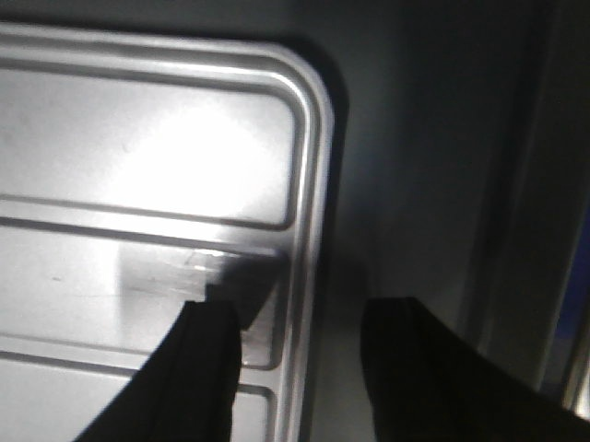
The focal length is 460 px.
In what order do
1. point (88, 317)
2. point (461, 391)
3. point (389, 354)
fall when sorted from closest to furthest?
1. point (461, 391)
2. point (389, 354)
3. point (88, 317)

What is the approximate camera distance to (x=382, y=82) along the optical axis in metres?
0.123

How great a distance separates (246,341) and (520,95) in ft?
0.331

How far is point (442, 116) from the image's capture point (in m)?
0.123

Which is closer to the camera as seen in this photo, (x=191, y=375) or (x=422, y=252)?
(x=191, y=375)

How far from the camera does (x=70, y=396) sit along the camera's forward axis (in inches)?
5.65

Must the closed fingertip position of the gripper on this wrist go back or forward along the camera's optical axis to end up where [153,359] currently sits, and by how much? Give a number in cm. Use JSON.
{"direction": "back", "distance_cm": 4.4}

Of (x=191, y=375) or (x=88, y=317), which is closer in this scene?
(x=191, y=375)

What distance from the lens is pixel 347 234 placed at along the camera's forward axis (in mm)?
130

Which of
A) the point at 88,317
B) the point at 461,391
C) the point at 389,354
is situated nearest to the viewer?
the point at 461,391

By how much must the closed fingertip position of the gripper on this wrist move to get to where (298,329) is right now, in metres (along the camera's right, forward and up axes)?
(0.001, 0.011, -0.006)

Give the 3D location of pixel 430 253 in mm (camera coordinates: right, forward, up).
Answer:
(39, 130, -14)

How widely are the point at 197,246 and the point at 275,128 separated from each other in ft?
0.133

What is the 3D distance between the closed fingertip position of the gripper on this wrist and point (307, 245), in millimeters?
21

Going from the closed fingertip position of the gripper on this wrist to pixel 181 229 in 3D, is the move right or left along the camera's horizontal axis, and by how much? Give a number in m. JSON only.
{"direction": "left", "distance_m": 0.032}

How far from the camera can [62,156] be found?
128 mm

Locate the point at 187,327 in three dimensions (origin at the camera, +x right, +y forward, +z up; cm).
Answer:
(-2.3, 9.8, -2.6)

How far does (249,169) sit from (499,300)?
78mm

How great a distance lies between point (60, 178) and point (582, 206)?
0.461 feet

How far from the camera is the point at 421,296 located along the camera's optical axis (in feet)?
0.341

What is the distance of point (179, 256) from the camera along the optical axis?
0.132 metres

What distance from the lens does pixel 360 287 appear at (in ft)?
0.432

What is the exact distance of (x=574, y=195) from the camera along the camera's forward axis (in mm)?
116

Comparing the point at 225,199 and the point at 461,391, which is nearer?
the point at 461,391

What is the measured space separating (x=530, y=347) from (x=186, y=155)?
0.109m

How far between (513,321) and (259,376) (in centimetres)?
7.4

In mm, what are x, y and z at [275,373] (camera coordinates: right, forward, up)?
(-6, 135, -50)
